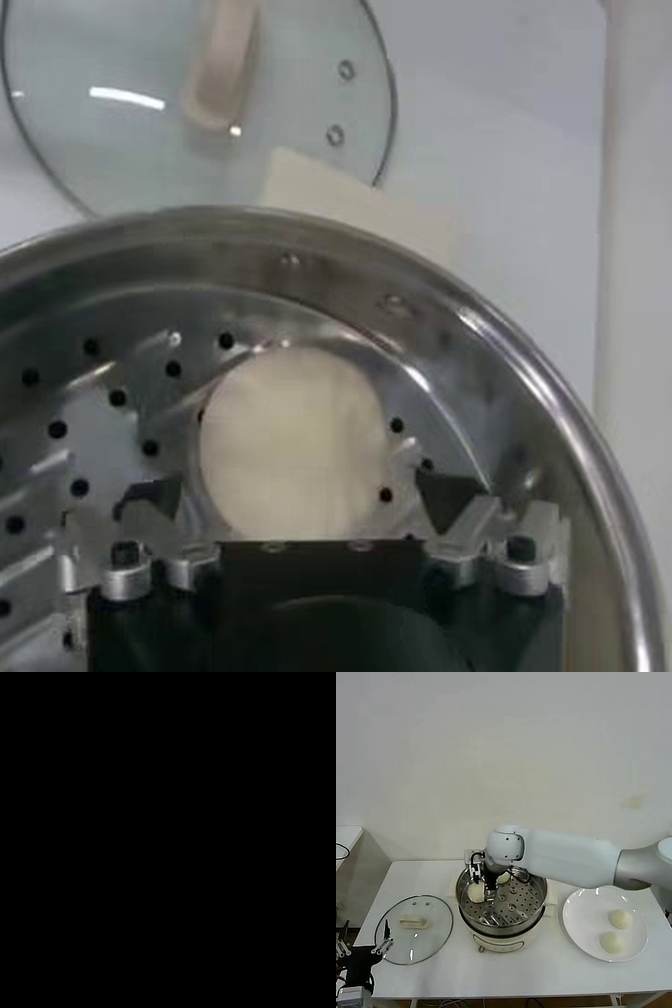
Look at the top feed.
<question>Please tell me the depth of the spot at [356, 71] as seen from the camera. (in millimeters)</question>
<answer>Somewhere near 471mm.</answer>
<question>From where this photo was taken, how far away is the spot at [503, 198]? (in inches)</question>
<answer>About 19.9in from the camera.</answer>
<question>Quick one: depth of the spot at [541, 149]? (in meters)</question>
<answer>Approximately 0.527m.</answer>
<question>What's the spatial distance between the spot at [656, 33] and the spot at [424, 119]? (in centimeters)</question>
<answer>Looks like 27.9cm.</answer>
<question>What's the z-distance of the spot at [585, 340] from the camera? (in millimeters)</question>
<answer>It's 515mm away.</answer>
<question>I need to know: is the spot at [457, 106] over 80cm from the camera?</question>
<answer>no</answer>
